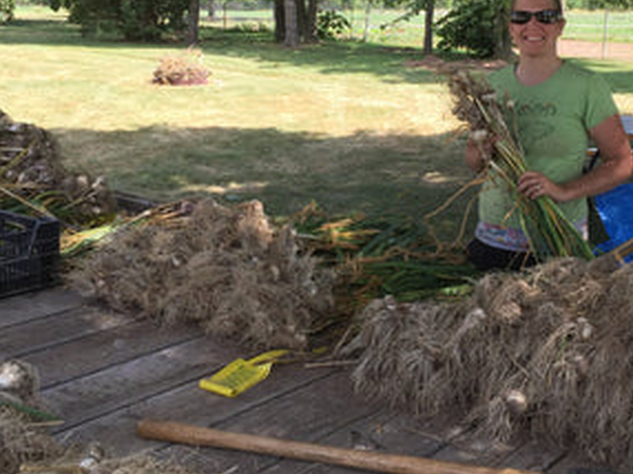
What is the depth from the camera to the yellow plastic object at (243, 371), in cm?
261.5
